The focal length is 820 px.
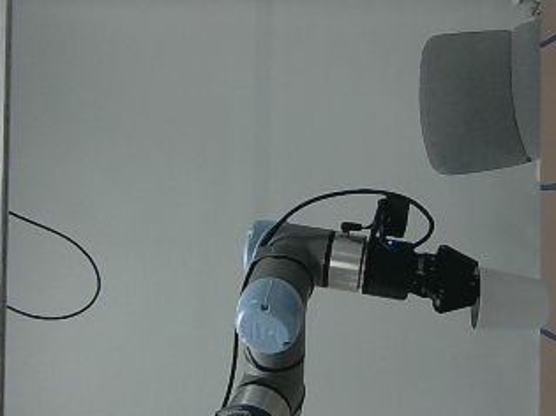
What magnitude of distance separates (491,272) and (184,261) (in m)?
1.75

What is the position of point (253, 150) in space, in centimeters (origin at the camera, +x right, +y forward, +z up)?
(-8.0, 266.2, 18.7)

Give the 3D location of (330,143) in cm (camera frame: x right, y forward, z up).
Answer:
(17.1, 265.2, 20.9)

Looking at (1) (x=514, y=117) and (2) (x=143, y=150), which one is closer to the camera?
(1) (x=514, y=117)

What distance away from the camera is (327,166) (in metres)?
2.65

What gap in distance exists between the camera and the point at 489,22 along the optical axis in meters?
2.62

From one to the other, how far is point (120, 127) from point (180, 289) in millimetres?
565

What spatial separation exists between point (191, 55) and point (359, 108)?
57.4 cm

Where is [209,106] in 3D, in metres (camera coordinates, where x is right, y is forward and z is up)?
(-0.225, 2.666, 0.332)

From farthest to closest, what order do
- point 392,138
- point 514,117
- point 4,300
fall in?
point 392,138
point 514,117
point 4,300

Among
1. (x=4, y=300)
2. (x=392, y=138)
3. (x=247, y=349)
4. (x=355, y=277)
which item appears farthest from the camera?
(x=392, y=138)

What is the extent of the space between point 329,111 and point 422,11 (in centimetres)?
44.5

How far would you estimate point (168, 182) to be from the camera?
2.68 m

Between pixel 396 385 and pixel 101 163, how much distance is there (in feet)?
3.92

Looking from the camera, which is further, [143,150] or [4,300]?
[143,150]

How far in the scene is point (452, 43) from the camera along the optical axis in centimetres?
221.3

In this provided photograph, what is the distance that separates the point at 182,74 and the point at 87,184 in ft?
1.56

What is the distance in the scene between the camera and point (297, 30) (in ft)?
8.69

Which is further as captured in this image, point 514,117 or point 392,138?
point 392,138

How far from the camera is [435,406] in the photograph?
2.66 m

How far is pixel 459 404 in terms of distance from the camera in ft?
8.72

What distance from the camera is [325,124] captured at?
2.65 m

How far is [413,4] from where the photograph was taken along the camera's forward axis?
2.63 metres
